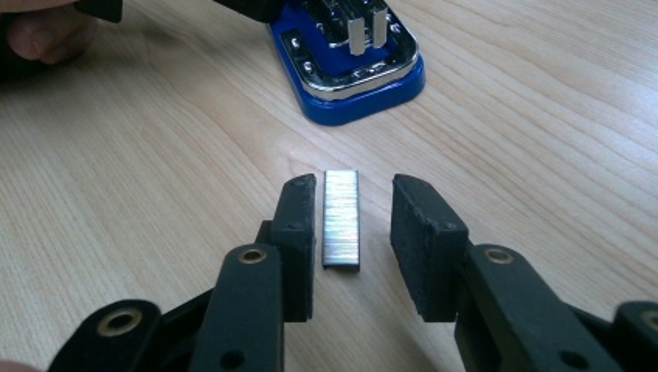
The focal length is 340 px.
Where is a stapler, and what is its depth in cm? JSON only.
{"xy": [346, 44], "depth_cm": 13.6}
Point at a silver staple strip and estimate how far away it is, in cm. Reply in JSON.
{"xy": [342, 180], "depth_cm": 11.3}
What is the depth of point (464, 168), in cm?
13.2
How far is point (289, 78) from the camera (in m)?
0.16
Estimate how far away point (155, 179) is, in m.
0.14
